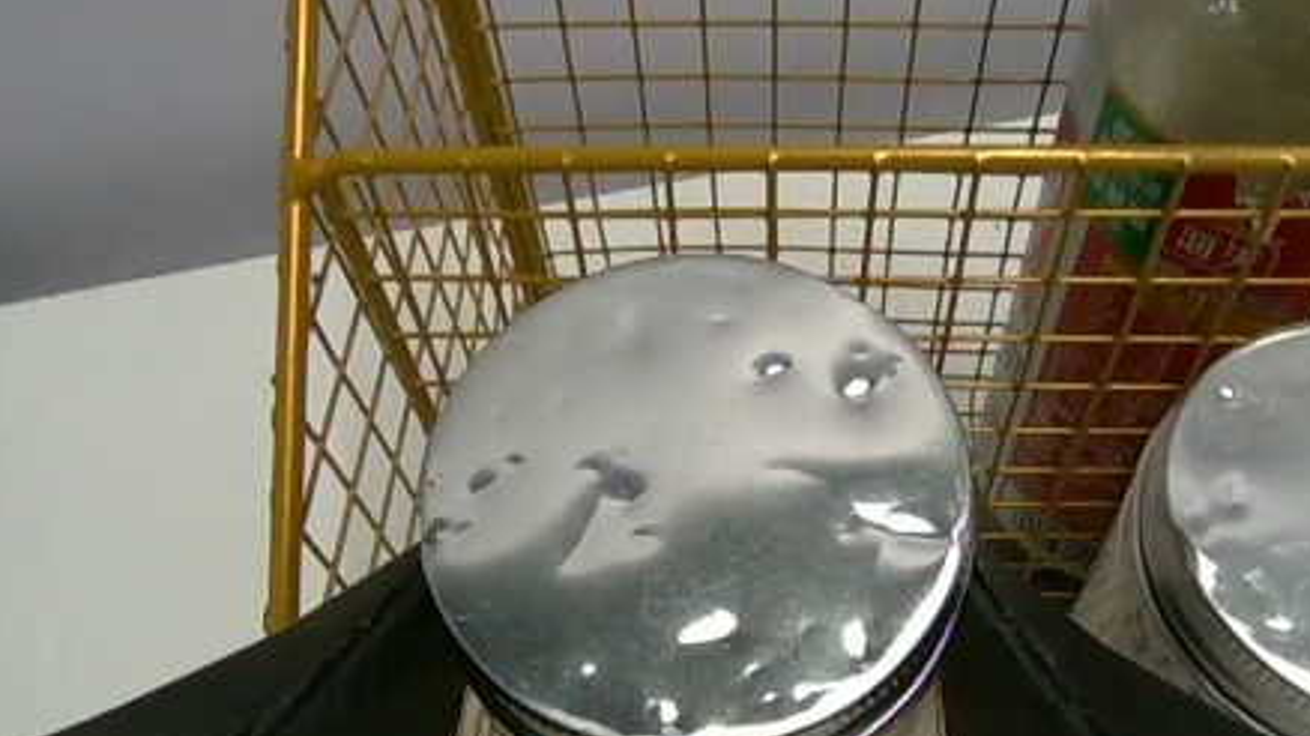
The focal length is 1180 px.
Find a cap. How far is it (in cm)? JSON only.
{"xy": [698, 483], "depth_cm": 11.3}
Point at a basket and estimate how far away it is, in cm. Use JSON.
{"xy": [503, 160], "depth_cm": 15.4}
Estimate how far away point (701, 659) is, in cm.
10.4
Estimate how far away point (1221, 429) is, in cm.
14.3
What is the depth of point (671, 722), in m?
0.10
